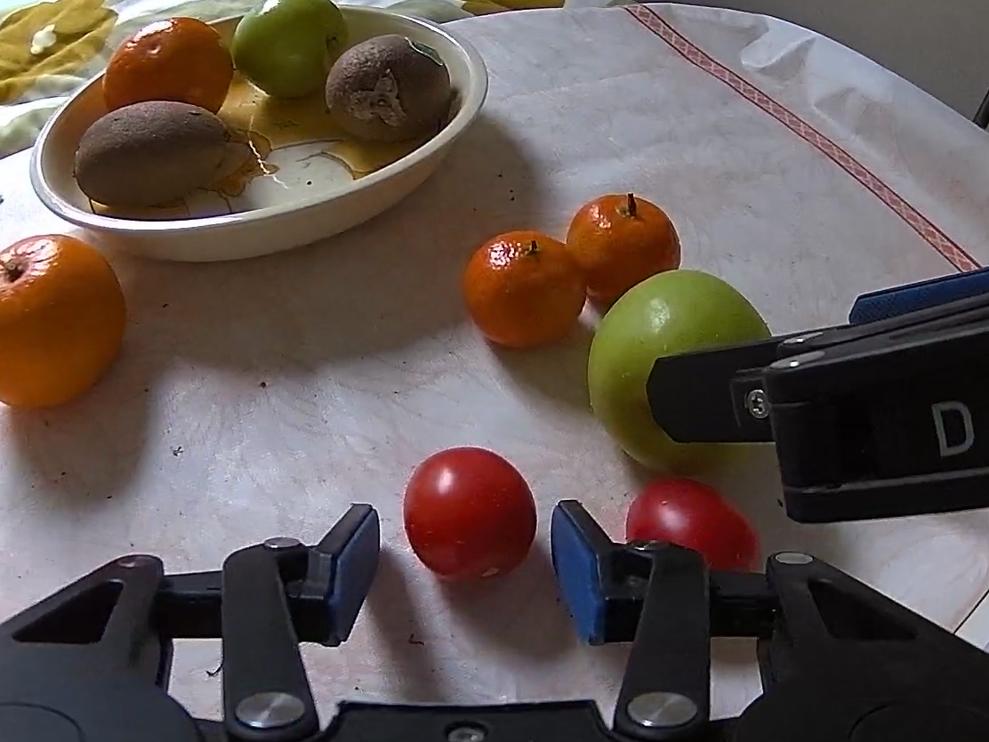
the red tomato grip opening (mm)	30
the red tomato depth estimate (mm)	140
